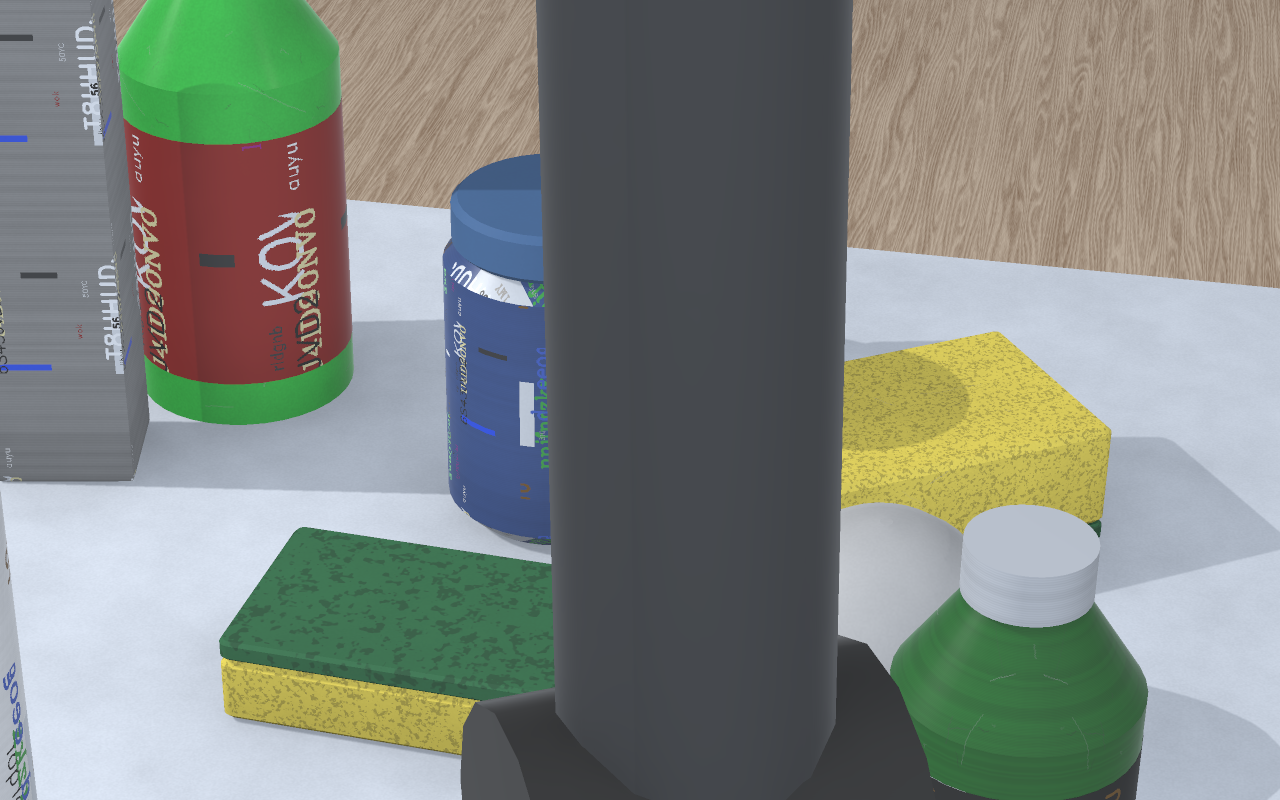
camera distance the point at (x=942, y=190) minus the sponge seen at (x=386, y=638) (mm): 1773
camera distance the point at (x=967, y=733) minus the point at (x=740, y=143) (mm): 222
camera distance the point at (x=286, y=358) minus the point at (x=915, y=548) (mm): 174
camera distance the point at (x=93, y=433) minus the bottle seen at (x=1025, y=670) (mm): 251
lens-to-point at (x=453, y=499) distance (mm): 849
3D distance between the point at (x=942, y=190) and the sponge seen at (x=386, y=638) (mm): 1824
